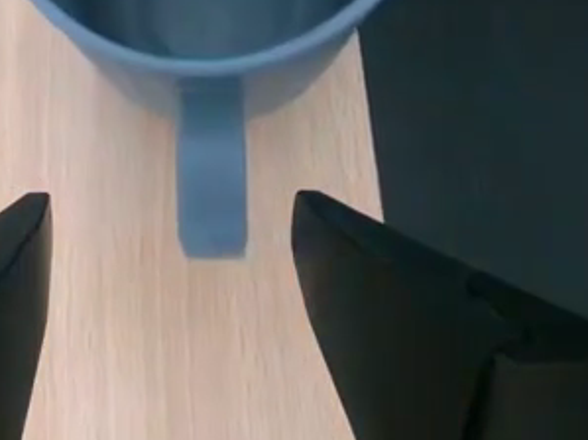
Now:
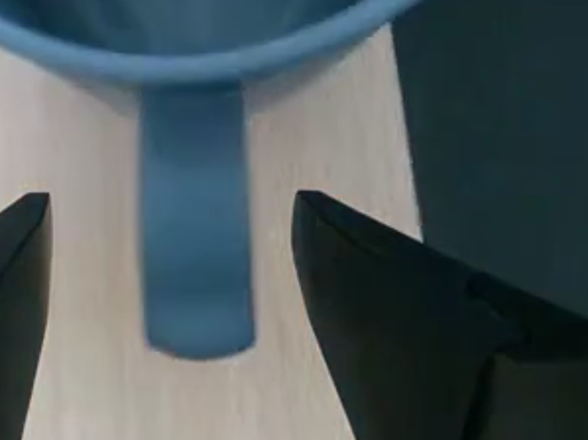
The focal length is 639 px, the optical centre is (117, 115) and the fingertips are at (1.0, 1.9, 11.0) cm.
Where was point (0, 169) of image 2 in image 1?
[62, 170]
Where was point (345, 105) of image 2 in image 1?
[325, 118]
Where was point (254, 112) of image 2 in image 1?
[254, 115]
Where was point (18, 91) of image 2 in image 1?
[77, 104]
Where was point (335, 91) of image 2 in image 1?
[317, 104]
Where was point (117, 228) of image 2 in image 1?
[150, 221]
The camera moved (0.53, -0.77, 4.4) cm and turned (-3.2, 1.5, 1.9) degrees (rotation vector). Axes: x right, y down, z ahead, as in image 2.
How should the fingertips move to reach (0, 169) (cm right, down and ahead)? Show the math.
Match in image 1: (62, 170)
Lens distortion: small
Corrected for the turn = (62, 170) rotated by (3.2, -1.5, -1.9) degrees = (47, 136)
Shift in x = 47 - 0 = 47 px
Pixels from centre = 47 - 117 = -70 px
Depth = (focal length · move right - pixels from centre · move ahead) / shift = (639 · 0.53 - (-70) · 4.4) / 47 = (338.67 - (-308)) / 47 = 646.67 / 47 = 13.8 cm
Right of the camera = (x - centre x) · depth / focal length = (0 - 117) · 13.8 / 639 = -2.5 cm
Down from the camera = (y - centre y) · depth / focal length = (169 - 115) · 13.8 / 639 = 1.2 cm
Offset = (right, down, depth) - fingertips = (-2.5, 1.2, 13.8) - (1.0, 1.9, 11.0) = (-3.5, -0.7, 2.8) cm
Is that point where the fingertips would close? no
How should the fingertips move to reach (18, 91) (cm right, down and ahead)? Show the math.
Match in image 1: (77, 104)
Lens distortion: small
Corrected for the turn = (77, 104) rotated by (3.2, -1.5, -1.9) degrees = (59, 70)
Shift in x = 59 - 18 = 41 px
Pixels from centre = 59 - 117 = -58 px
Depth = (focal length · move right - pixels from centre · move ahead) / shift = (639 · 0.53 - (-58) · 4.4) / 41 = (338.67 - (-255.2)) / 41 = 593.87 / 41 = 14.5 cm
Right of the camera = (x - centre x) · depth / focal length = (18 - 117) · 14.5 / 639 = -2.2 cm
Down from the camera = (y - centre y) · depth / focal length = (91 - 115) · 14.5 / 639 = -0.5 cm
Offset = (right, down, depth) - fingertips = (-2.2, -0.5, 14.5) - (1.0, 1.9, 11.0) = (-3.2, -2.4, 3.5) cm
Is that point where the fingertips would close? no
